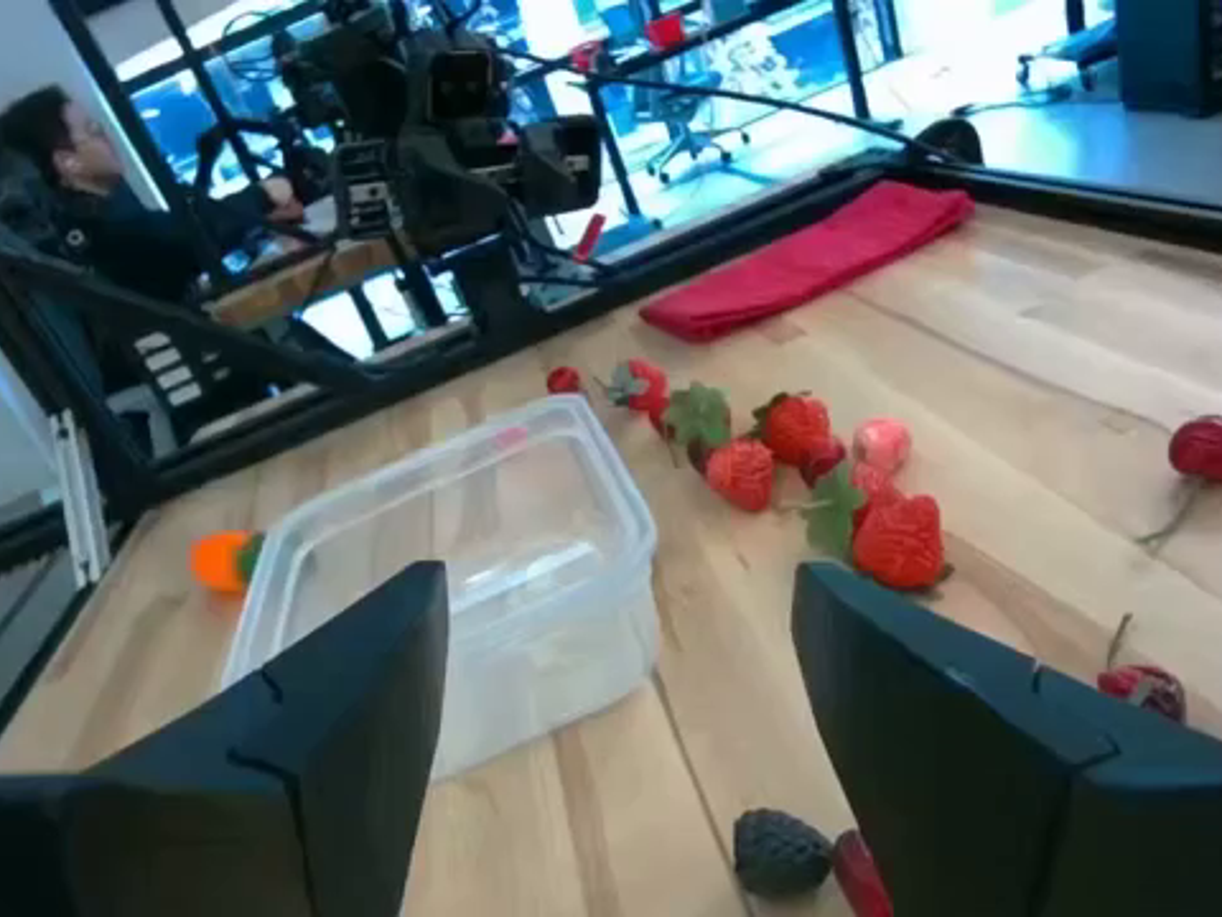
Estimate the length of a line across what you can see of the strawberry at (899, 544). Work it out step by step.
True size ≈ 3.0 cm
Endpoints: (855, 550), (941, 539)
Size in the image = √((941 − 855)² + (550 − 539)²) = 87 px
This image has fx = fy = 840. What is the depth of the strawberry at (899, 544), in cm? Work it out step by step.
Distance = focal length × true size ÷ size in the image = 840 × 3.0 ÷ 87 = 29.0 cm
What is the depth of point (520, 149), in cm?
53.6
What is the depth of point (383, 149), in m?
0.512
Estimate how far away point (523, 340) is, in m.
0.715
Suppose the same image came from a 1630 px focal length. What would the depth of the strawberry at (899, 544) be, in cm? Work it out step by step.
Distance = focal length × true size ÷ size in the image = 1630 × 3.0 ÷ 87 = 56.2 cm
